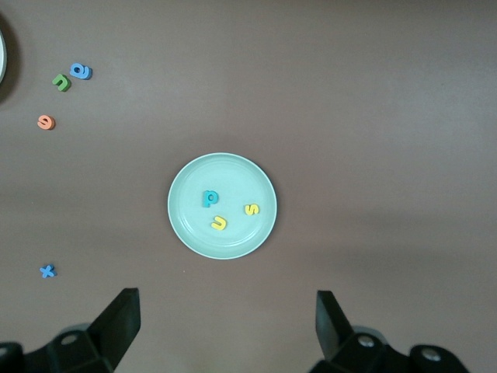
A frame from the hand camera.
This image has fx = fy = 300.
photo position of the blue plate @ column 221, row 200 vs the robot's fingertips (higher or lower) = higher
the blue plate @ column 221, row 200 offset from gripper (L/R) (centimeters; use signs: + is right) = -3.9
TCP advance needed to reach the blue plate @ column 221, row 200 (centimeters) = 40.2
